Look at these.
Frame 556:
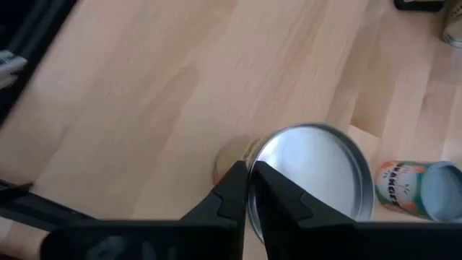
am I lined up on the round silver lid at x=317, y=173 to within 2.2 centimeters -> no
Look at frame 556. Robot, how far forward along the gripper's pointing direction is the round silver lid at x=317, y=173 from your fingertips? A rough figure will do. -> approx. 1 centimeter
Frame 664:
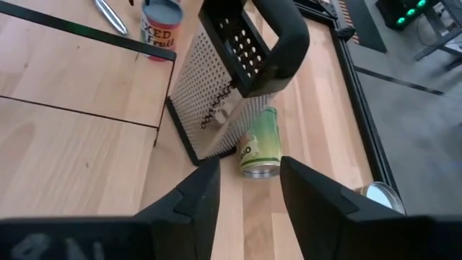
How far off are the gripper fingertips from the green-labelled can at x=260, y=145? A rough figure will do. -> approx. 23 centimeters
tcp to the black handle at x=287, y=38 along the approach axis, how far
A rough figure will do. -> approx. 10 centimeters
